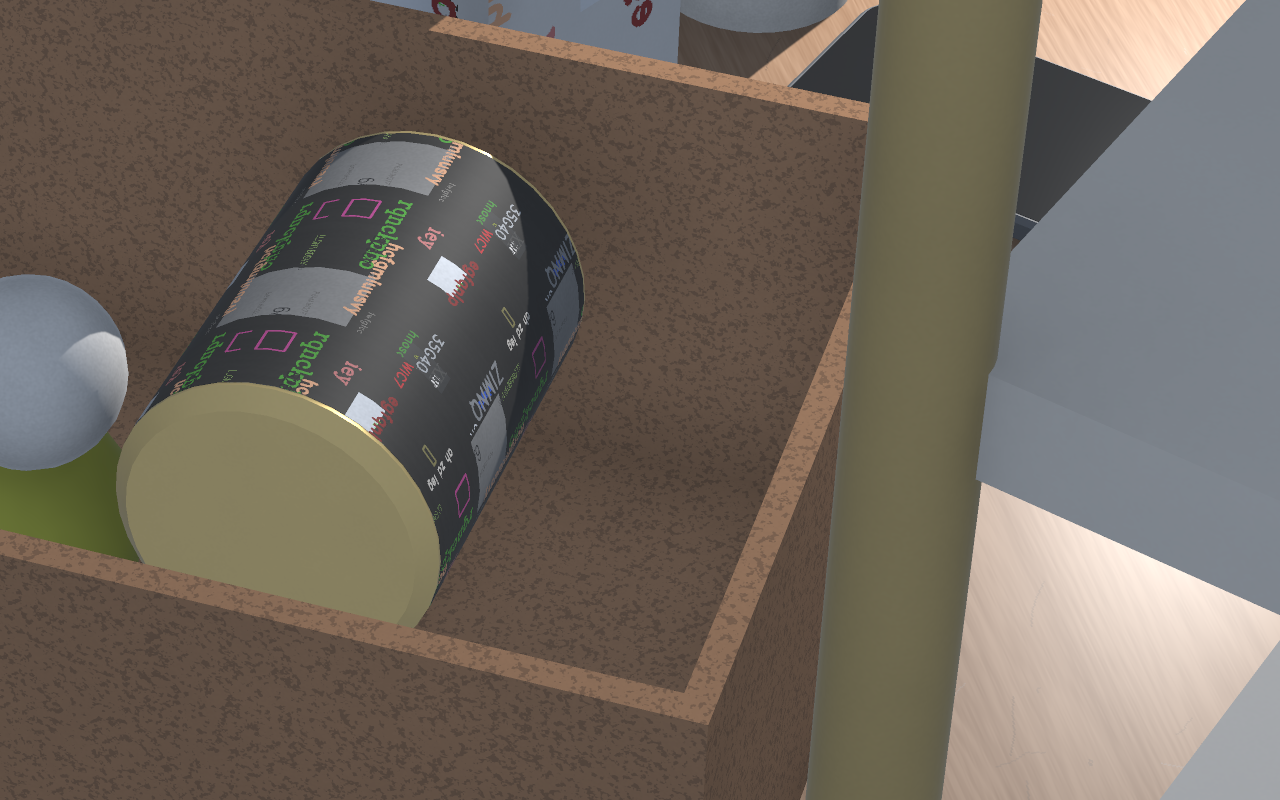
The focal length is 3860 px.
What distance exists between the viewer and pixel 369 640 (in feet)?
2.448

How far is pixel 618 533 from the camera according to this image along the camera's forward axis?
0.942m

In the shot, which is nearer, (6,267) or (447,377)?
(447,377)

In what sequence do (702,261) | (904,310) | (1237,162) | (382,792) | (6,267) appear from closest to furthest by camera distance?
(904,310), (1237,162), (382,792), (702,261), (6,267)

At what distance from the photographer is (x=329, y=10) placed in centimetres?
90.1

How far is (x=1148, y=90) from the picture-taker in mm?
1090

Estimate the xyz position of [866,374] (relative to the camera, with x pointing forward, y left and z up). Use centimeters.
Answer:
(44.3, -2.6, 0.3)

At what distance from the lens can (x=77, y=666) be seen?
775mm

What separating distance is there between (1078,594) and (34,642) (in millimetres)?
279

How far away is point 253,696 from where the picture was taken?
76.5 cm

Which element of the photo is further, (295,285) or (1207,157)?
(295,285)

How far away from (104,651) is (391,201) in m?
0.141

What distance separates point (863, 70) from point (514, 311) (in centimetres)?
24.8

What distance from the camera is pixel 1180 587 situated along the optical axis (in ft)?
3.079

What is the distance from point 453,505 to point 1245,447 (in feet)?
1.321

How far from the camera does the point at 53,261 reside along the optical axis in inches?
38.57

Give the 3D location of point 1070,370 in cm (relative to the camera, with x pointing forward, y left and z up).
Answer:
(44.5, -5.0, 0.3)
